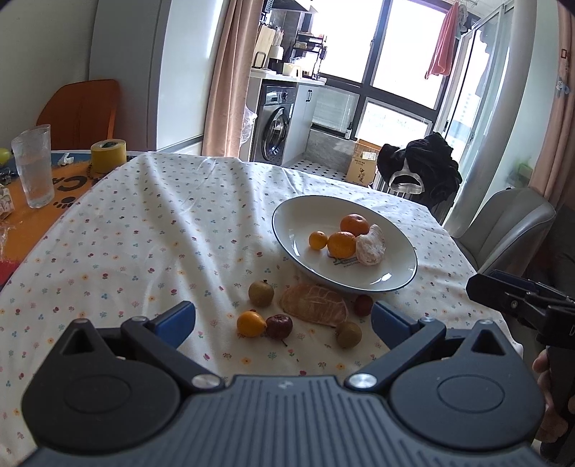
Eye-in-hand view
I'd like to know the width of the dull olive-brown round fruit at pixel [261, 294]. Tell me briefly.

27 mm or so.

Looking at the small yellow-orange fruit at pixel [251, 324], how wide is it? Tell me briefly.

About 27 mm across.

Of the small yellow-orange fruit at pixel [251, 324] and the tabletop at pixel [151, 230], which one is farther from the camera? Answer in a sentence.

The tabletop sits farther back.

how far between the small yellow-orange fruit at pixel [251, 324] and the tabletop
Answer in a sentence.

I get 202 mm.

